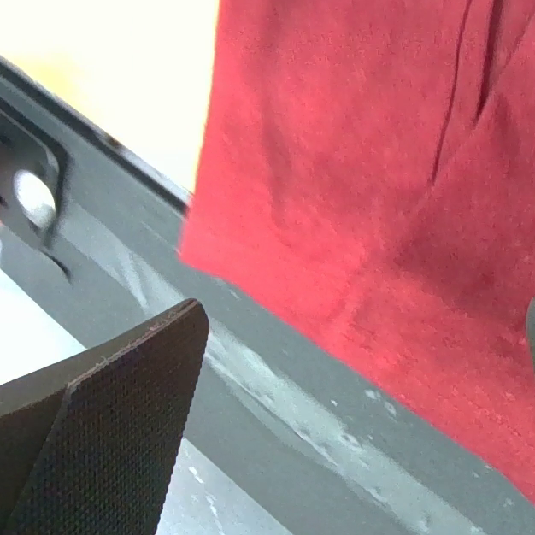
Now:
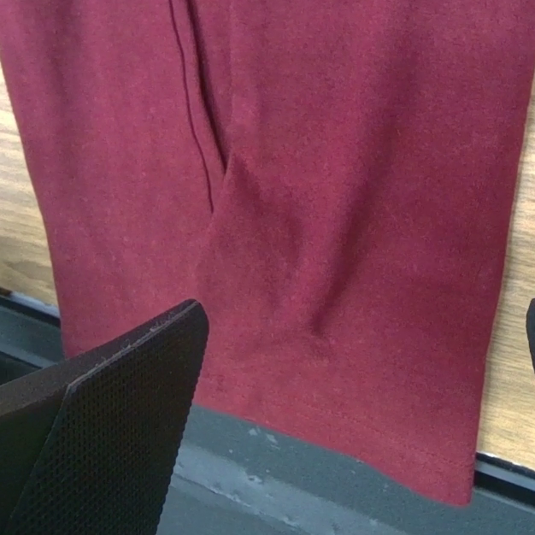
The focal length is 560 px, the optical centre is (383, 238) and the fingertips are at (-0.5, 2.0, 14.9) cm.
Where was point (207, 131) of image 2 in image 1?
[478, 55]
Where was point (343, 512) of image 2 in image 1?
[444, 508]
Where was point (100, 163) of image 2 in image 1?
[308, 45]
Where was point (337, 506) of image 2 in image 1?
[439, 500]
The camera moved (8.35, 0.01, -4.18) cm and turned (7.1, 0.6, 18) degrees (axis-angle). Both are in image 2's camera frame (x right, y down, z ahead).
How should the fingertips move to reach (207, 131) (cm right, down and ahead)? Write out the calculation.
In image 1: (478, 55)
Lens distortion: small
With the camera's turn undone = (478, 55) rotated by (-7.1, -0.6, -18) degrees = (421, 110)
Parallax in x = 421 - 207 = 214 px
Pixels from centre = 421 - 383 = 38 px
Depth = (focal length · move right - pixels from centre · move ahead) / parallax = (560 · 8.35 - 38 · (-4.18)) / 214 = (4676 - (-158.84)) / 214 = 4834.84 / 214 = 22.6 cm
Right of the camera = (x - centre x) · depth / focal length = (207 - 383) · 22.6 / 560 = -7.1 cm
Down from the camera = (y - centre y) · depth / focal length = (131 - 238) · 22.6 / 560 = -4.3 cm
From the fingertips = (right, down, depth) - fingertips = (-7.1, -4.3, 22.6) - (-0.5, 2.0, 14.9) = (-6.6, -6.3, 7.7) cm
Is that point where the fingertips would close? no
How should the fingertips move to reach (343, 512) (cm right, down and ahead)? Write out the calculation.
In image 1: (444, 508)
Lens distortion: small
With the camera's turn undone = (444, 508) rotated by (-7.1, -0.6, -18) degrees = (539, 563)
Parallax in x = 539 - 343 = 196 px
Pixels from centre = 539 - 383 = 156 px
Depth = (focal length · move right - pixels from centre · move ahead) / parallax = (560 · 8.35 - 156 · (-4.18)) / 196 = (4676 - (-652.08)) / 196 = 5328.08 / 196 = 27.2 cm
Right of the camera = (x - centre x) · depth / focal length = (343 - 383) · 27.2 / 560 = -1.9 cm
Down from the camera = (y - centre y) · depth / focal length = (512 - 238) · 27.2 / 560 = 13.3 cm
From the fingertips = (right, down, depth) - fingertips = (-1.9, 13.3, 27.2) - (-0.5, 2.0, 14.9) = (-1.4, 11.3, 12.3) cm
Is that point where the fingertips would close? no
